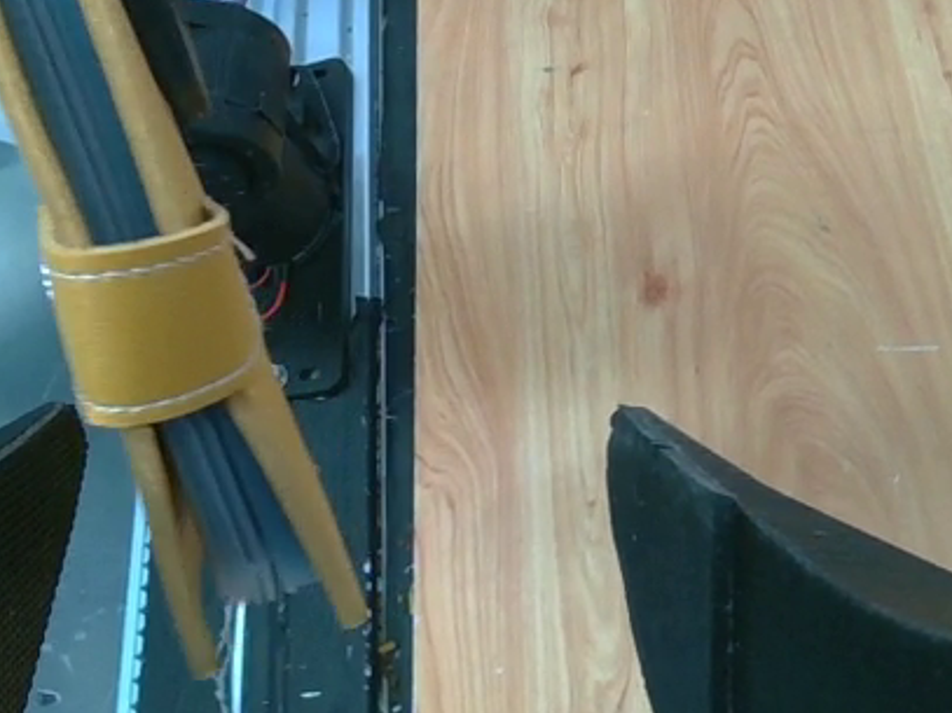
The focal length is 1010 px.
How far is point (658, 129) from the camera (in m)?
0.481
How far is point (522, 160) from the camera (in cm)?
50.4
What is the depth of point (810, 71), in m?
0.462
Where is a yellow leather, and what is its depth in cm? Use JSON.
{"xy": [155, 312], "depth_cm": 11.5}
